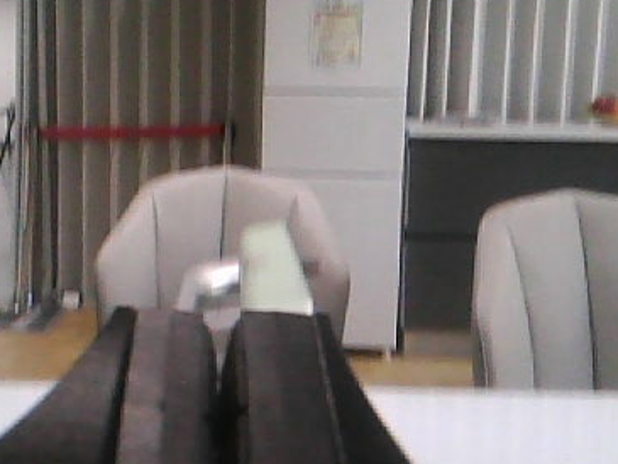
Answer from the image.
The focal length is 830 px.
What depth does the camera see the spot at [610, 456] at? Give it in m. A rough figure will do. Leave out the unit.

0.82

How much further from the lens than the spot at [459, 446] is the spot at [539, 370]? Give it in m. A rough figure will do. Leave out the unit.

0.59

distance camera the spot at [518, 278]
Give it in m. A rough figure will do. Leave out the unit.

1.42

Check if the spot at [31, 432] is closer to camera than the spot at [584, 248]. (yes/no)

yes

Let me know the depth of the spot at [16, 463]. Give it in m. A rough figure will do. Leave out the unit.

0.08

